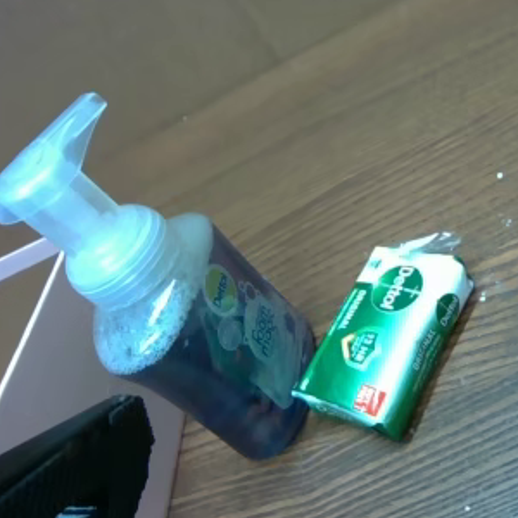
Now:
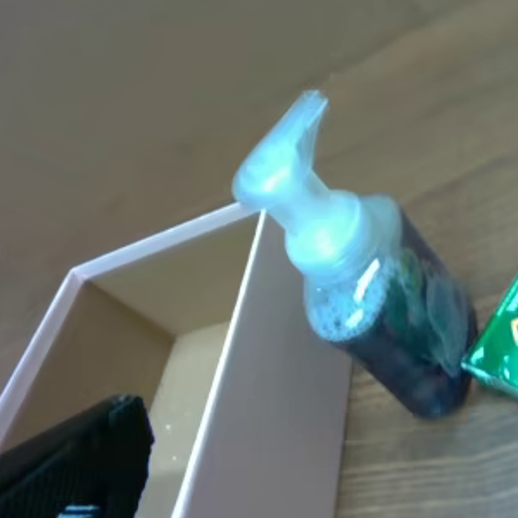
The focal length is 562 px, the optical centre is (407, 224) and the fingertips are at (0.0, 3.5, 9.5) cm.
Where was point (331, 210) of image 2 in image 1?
[117, 224]
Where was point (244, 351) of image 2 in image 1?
[21, 397]
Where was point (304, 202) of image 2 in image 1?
[80, 215]
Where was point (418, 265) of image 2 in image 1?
[233, 284]
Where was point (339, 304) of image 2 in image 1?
[130, 331]
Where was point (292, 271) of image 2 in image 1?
[81, 302]
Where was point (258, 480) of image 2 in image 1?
out of view
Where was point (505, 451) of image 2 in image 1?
[341, 483]
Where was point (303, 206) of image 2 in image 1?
[78, 219]
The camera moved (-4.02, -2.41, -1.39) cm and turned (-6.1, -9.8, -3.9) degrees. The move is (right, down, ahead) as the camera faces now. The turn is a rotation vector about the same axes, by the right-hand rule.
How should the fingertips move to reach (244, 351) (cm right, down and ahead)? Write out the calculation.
Same point in image 1: (21, 397)
Lens distortion: small
With the camera's turn undone = (21, 397) rotated by (6.1, 9.8, 3.9) degrees = (148, 300)
Parallax in x = 148 − 244 = -96 px
Pixels from centre = 148 − 407 = -259 px
Depth = (focal length × move right − pixels from centre × move ahead) ÷ parallax = (562 × (-4.02) − (-259) × (-1.39)) ÷ (-96) = (-2259.24 − 360.01) ÷ (-96) = -2619.25 ÷ (-96) = 27.3 cm
Right of the camera = (x − centre x) × depth ÷ focal length = (244 − 407) × 27.3 ÷ 562 = -7.9 cm
Down from the camera = (y − centre y) × depth ÷ focal length = (351 − 224) × 27.3 ÷ 562 = 6.2 cm
Offset = (right, down, depth) − fingertips = (-7.9, 6.2, 27.3) − (0.0, 3.5, 9.5) = (-7.9, 2.7, 17.8) cm
If I closed now, would that point be between the fingertips? no
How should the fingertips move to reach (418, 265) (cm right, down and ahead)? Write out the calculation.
Same point in image 1: (233, 284)
Lens distortion: small
With the camera's turn undone = (233, 284) rotated by (6.1, 9.8, 3.9) degrees = (333, 214)
Parallax in x = 333 − 418 = -85 px
Pixels from centre = 333 − 407 = -74 px
Depth = (focal length × move right − pixels from centre × move ahead) ÷ parallax = (562 × (-4.02) − (-74) × (-1.39)) ÷ (-85) = (-2259.24 − 102.86) ÷ (-85) = -2362.1 ÷ (-85) = 27.8 cm
Right of the camera = (x − centre x) × depth ÷ focal length = (418 − 407) × 27.8 ÷ 562 = 0.5 cm
Down from the camera = (y − centre y) × depth ÷ focal length = (265 − 224) × 27.8 ÷ 562 = 2.0 cm
Offset = (right, down, depth) − fingertips = (0.5, 2.0, 27.8) − (0.0, 3.5, 9.5) = (0.5, -1.5, 18.3) cm
If I closed now, would that point be between the fingertips? no
